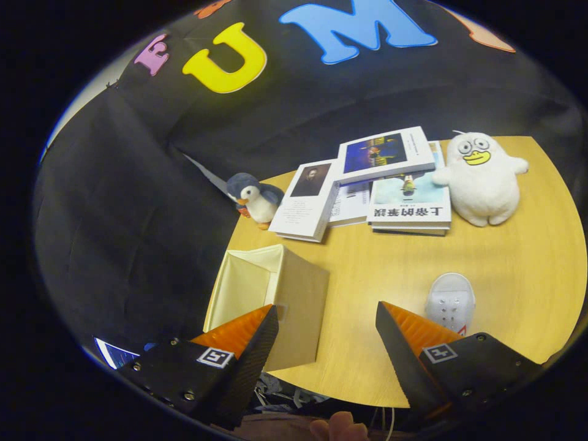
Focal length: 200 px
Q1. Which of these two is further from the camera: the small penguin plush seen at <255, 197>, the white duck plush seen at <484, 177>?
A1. The small penguin plush.

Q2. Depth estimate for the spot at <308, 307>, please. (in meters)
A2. 0.378 m.

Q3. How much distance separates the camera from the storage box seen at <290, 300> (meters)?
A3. 0.339 m.

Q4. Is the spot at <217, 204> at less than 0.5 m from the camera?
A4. No.

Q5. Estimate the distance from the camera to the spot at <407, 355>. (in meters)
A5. 0.064 m.

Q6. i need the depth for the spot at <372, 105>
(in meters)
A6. 0.500 m.

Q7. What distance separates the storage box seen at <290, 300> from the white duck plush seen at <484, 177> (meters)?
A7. 0.424 m.

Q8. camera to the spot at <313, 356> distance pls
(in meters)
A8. 0.352 m.

